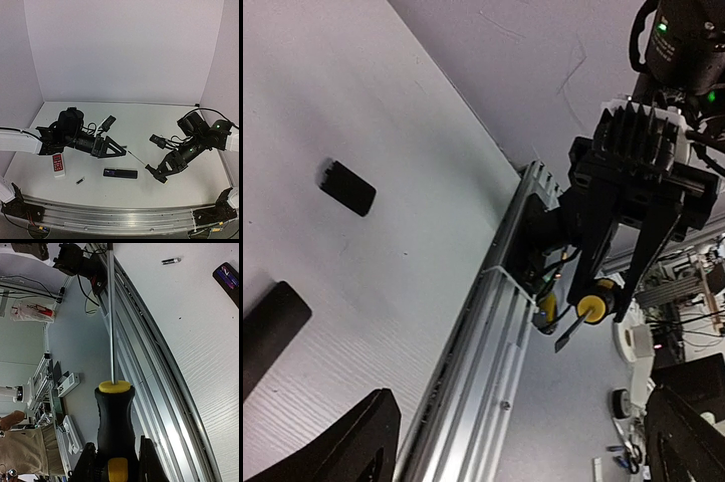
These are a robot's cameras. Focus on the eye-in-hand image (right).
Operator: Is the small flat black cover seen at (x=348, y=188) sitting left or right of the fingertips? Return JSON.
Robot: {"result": "left"}
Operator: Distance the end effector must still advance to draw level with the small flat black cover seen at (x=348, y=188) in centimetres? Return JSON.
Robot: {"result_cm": 24.1}
